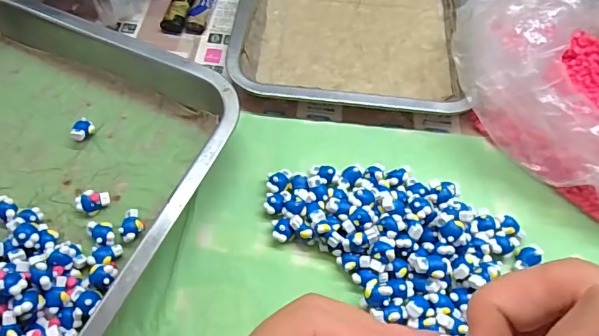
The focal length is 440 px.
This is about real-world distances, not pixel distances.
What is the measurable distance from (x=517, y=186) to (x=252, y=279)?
0.211 meters

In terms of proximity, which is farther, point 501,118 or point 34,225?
point 501,118

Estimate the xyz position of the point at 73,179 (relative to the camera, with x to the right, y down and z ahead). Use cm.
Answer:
(-16.7, 0.9, 31.5)

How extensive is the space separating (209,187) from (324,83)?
0.137 metres

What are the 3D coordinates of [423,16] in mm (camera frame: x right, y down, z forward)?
(119, -147, 434)

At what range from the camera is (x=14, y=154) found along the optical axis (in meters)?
0.321

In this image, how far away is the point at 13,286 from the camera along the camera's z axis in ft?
0.779

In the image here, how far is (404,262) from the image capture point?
0.952 feet

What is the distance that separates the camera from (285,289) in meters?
0.286

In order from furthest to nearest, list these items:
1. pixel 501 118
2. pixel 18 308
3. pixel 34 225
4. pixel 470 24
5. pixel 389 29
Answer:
pixel 389 29 > pixel 470 24 > pixel 501 118 > pixel 34 225 > pixel 18 308

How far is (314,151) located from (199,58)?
0.454ft

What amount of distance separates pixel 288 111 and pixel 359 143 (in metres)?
0.065

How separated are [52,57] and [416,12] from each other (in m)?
0.336

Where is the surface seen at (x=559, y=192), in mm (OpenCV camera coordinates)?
(192, 18, 340)

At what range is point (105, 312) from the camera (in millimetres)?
229

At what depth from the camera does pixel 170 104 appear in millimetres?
348

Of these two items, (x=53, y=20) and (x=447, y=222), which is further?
(x=53, y=20)

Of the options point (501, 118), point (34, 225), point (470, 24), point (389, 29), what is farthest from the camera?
point (389, 29)

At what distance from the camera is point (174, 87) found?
34.3cm

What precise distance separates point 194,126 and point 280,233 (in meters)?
0.116

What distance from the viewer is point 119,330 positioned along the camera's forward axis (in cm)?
26.5

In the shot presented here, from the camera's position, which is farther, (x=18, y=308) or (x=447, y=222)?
(x=447, y=222)

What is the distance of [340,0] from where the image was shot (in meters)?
0.433
